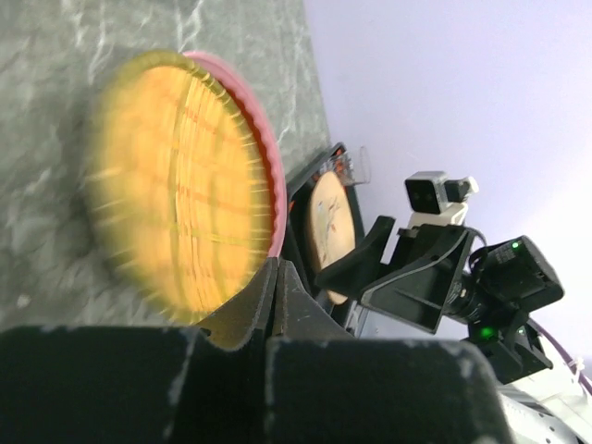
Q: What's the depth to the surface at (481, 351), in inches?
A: 15.5 inches
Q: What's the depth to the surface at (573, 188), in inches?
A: 24.1 inches
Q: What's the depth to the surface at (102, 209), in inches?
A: 8.6 inches
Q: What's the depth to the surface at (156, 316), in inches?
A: 9.8 inches
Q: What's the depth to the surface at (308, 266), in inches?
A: 18.4 inches
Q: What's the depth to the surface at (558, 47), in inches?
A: 22.1 inches
